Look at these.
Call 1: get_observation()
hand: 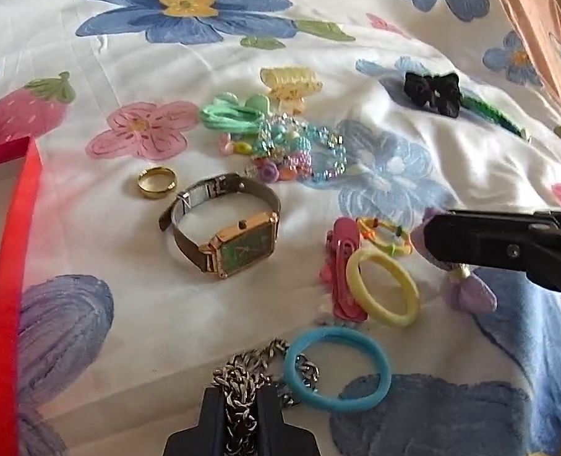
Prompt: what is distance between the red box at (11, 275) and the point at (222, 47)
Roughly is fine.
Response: 30 centimeters

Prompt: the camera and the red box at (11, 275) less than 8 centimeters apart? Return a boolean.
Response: False

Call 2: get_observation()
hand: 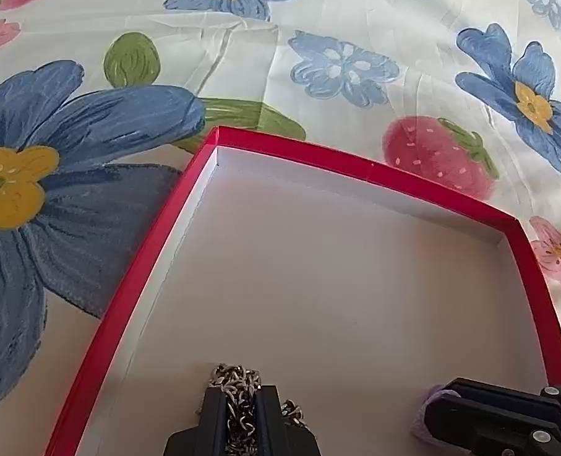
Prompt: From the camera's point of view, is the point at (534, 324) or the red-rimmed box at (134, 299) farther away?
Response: The point at (534, 324)

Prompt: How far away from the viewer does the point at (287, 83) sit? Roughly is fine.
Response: 32 centimeters

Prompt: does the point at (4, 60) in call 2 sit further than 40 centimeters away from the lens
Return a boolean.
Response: False

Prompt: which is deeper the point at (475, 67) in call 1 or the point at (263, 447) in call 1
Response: The point at (475, 67) in call 1

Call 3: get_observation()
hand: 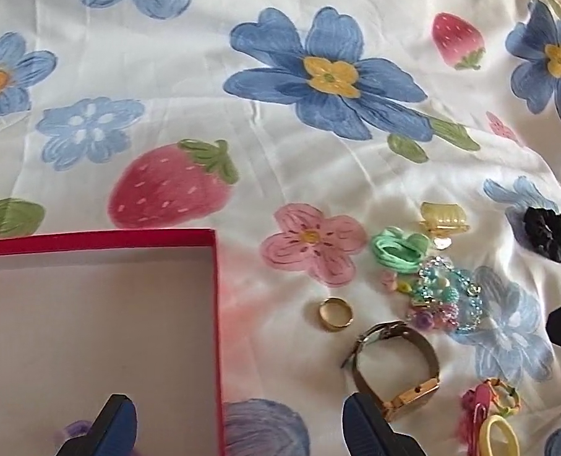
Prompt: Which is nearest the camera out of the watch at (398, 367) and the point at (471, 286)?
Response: The watch at (398, 367)

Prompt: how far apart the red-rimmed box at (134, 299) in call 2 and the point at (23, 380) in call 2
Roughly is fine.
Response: 6 centimeters

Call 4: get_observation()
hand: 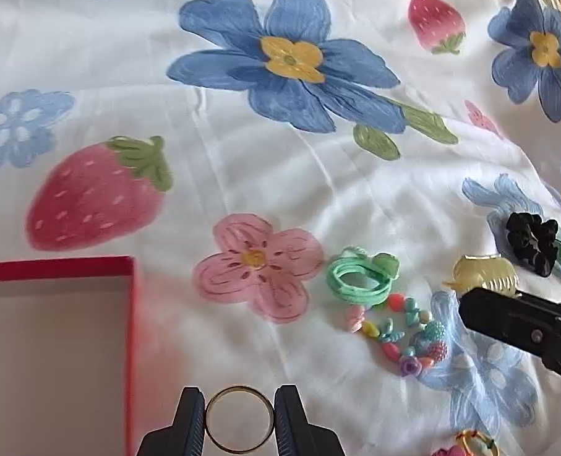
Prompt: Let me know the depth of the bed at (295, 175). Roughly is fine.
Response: 30 centimeters

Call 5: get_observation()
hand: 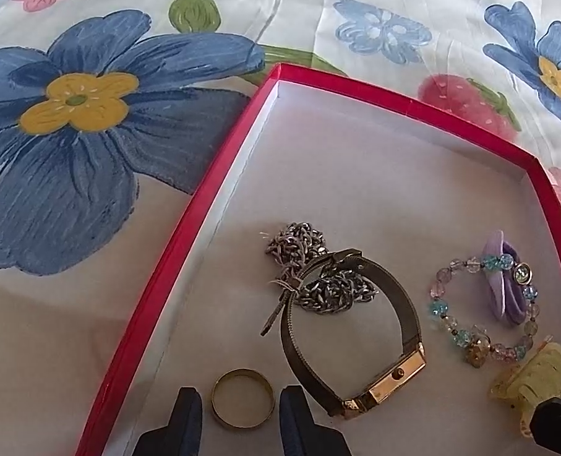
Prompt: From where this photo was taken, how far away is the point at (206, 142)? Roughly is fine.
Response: 21 centimeters

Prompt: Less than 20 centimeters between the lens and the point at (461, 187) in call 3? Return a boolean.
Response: False

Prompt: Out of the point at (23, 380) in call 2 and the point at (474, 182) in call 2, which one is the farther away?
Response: The point at (474, 182) in call 2

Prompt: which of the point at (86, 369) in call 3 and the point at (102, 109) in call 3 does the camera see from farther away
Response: The point at (102, 109) in call 3

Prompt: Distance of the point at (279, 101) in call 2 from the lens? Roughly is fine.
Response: 31 centimeters

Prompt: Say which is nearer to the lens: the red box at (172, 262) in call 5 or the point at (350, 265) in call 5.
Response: The red box at (172, 262) in call 5

